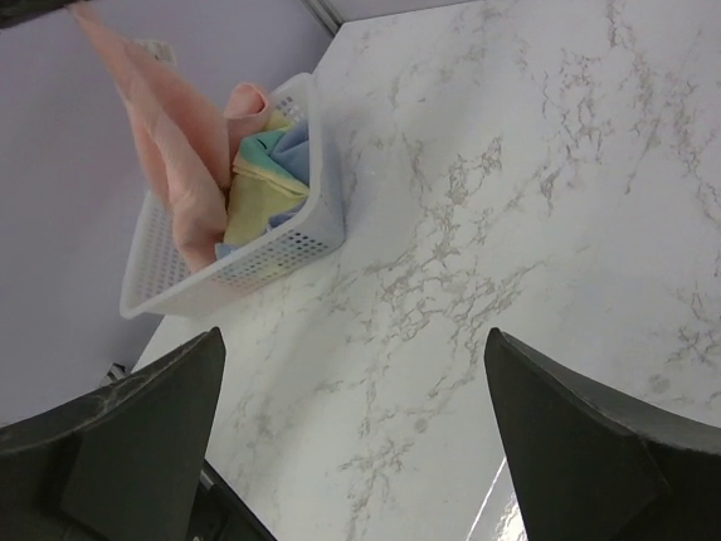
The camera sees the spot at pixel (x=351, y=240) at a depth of 60.8 cm.
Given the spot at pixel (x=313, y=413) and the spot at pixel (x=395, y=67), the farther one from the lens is the spot at pixel (x=395, y=67).
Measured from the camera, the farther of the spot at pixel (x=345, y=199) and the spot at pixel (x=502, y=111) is the spot at pixel (x=345, y=199).
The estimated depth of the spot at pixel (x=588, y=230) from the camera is 43.5 cm.
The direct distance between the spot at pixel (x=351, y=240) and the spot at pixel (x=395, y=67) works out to 29.2 cm.
